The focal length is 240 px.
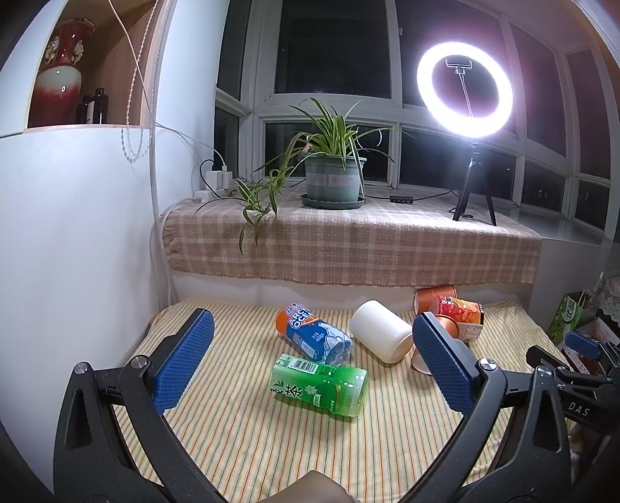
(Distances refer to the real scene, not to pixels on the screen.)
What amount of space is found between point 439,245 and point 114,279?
634 millimetres

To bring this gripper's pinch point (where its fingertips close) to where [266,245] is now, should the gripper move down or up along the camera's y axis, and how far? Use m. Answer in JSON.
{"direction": "up", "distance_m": 0.035}

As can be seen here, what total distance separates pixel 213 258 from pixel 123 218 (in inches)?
8.27

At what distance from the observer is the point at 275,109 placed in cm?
101.7

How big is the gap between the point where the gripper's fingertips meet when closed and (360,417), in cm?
23.0

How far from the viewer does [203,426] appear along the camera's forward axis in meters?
0.213

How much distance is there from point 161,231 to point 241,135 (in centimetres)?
75.9

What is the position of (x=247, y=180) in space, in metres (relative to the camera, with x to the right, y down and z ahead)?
(-0.307, -0.319, 1.098)

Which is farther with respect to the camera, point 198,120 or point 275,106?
point 275,106

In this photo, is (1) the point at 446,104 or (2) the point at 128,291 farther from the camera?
(1) the point at 446,104

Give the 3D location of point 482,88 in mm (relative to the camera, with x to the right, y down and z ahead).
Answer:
(427, -393, 377)

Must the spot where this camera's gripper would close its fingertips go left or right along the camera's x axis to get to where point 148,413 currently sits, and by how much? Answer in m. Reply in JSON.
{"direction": "left", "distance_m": 0.045}

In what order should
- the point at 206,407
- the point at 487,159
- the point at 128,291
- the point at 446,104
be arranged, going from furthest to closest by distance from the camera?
the point at 487,159
the point at 446,104
the point at 128,291
the point at 206,407

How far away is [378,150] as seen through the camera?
3.581 ft

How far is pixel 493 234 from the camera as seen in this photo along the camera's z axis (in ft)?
1.359

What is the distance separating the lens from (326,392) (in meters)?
0.238

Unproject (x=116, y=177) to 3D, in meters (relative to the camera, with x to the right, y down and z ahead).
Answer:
(-0.356, -0.126, 0.316)

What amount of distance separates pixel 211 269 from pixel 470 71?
79.1 cm

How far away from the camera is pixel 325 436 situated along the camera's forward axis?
0.220 metres

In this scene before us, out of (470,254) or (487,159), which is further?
(487,159)

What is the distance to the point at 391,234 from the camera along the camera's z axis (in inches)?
16.93

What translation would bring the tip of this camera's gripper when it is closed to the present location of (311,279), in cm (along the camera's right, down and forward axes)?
(0.3, 3.2, 33.7)

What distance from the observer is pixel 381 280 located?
461 millimetres

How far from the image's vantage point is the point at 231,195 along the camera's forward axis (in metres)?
0.669

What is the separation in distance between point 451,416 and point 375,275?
0.993ft

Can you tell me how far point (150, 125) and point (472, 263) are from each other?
762 mm

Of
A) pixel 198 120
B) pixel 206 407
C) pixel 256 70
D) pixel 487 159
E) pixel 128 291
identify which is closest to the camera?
pixel 206 407
